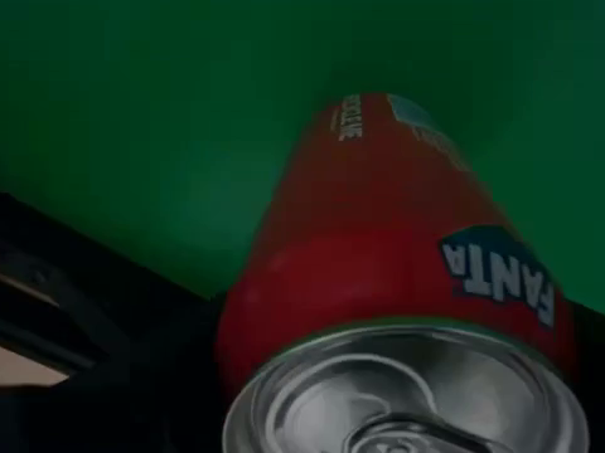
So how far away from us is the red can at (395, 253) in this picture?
Depth: 2.4 in.
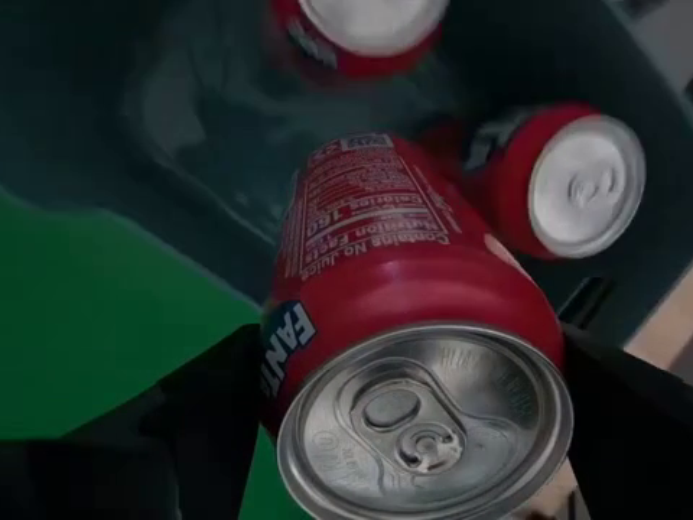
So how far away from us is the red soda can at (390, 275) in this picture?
Depth: 3.2 in.
